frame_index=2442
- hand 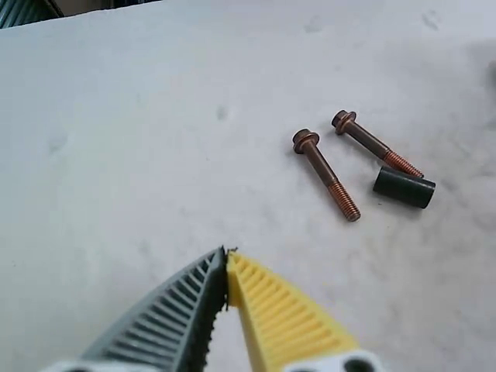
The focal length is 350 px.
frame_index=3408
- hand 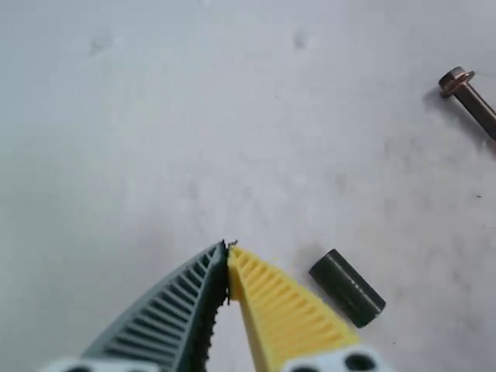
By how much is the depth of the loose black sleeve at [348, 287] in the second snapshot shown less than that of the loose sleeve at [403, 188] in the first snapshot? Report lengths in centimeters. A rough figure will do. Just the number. 6
